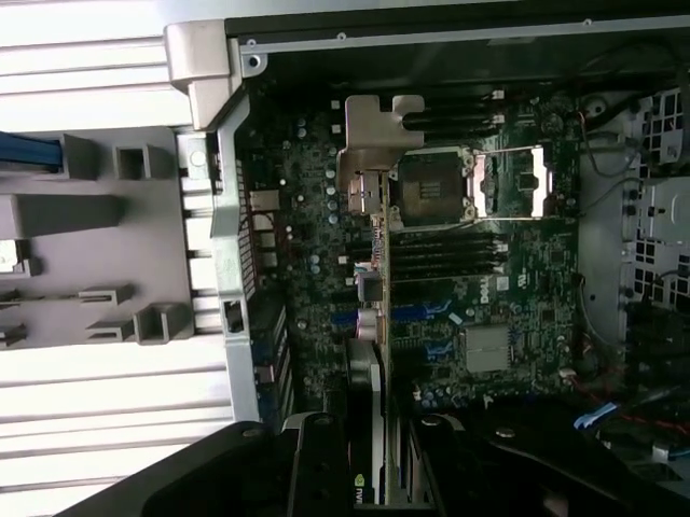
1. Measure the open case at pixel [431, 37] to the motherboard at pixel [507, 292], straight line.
approximately 26.1 centimeters
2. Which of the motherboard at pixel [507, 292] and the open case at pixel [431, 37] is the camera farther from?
the motherboard
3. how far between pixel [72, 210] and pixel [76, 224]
approximately 1.2 centimeters
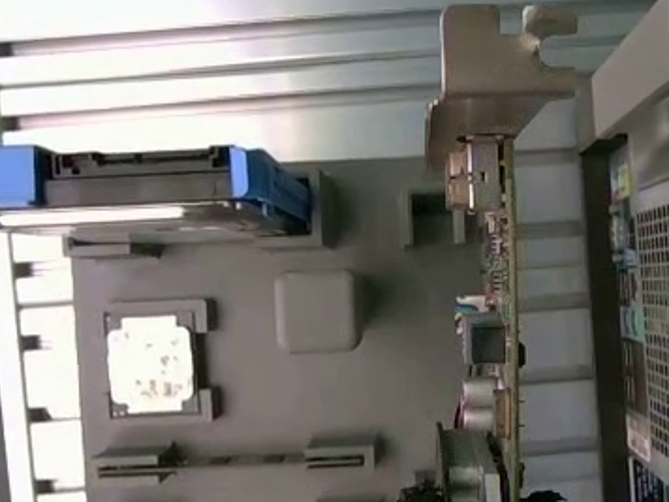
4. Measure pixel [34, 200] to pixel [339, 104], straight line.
approximately 19.2 centimeters
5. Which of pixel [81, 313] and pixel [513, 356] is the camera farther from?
pixel [81, 313]
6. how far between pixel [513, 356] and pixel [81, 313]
approximately 31.9 centimeters
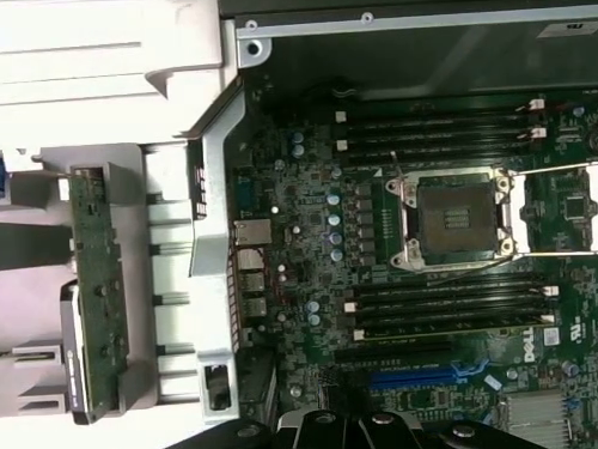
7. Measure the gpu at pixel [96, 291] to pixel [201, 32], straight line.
approximately 18.7 centimeters
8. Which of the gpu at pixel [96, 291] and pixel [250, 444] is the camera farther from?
the gpu at pixel [96, 291]
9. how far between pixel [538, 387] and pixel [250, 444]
approximately 32.5 centimeters
